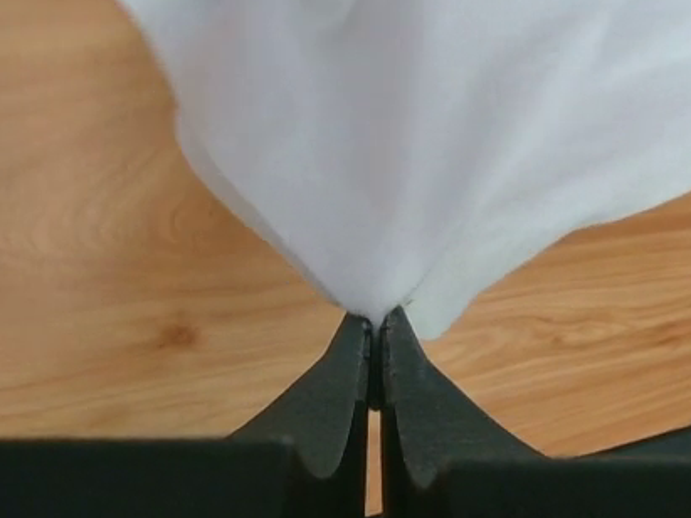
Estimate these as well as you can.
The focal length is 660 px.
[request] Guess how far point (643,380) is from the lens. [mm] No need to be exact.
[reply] 354 millimeters
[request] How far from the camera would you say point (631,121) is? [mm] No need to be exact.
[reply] 289 millimeters
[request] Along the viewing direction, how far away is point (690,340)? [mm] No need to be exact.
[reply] 354 millimeters
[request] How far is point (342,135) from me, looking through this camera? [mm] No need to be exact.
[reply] 247 millimeters
